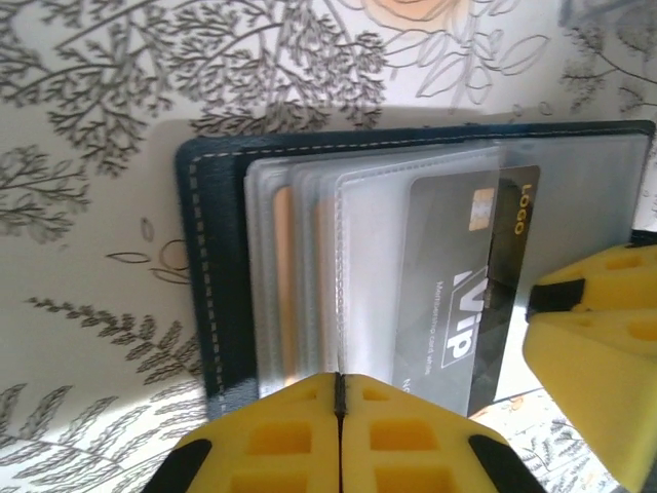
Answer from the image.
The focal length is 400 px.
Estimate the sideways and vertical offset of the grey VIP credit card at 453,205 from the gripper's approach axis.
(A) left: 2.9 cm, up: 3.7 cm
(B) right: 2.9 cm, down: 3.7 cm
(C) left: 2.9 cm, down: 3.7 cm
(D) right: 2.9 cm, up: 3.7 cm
D

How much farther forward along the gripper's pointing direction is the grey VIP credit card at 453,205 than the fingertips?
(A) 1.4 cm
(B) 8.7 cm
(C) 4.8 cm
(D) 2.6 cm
D

